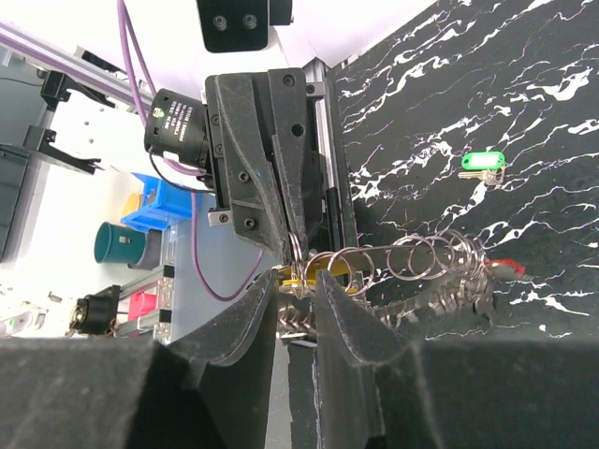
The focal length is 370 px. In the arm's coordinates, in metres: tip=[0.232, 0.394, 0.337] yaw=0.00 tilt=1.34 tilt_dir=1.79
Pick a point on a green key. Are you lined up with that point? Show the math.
Green key: pixel (489, 159)
Going straight down, the gripper lands at: (515, 338)
Gap right in the picture ≈ 0.016 m (measured parallel to the ground, though from here the point appears left of the landing spot)
Gap up in the picture ≈ 0.199 m
Picture right, in the arm's axes = (cos(yaw), sin(yaw)) = (cos(0.00), sin(0.00)) = (1.000, 0.000)
Picture up, in the arm's axes = (-sin(yaw), cos(yaw)) = (0.000, 1.000)
Move = gap right × picture right + gap up × picture up = 0.016 × (1.000, 0.000) + 0.199 × (0.000, 1.000) = (0.016, 0.199) m
Goal = tip + move = (0.232, 0.394) + (0.016, 0.199) = (0.248, 0.593) m
Length of the move = √(0.016² + 0.199²) = 0.200 m
Lined up (within 0.02 m)? 0.200 ≥ 0.02, so no
